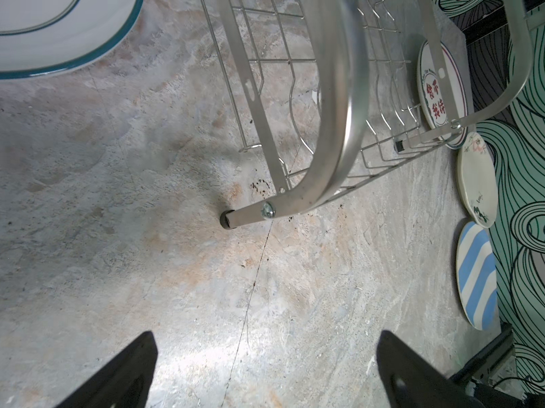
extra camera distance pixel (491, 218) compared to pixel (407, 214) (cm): 15.7
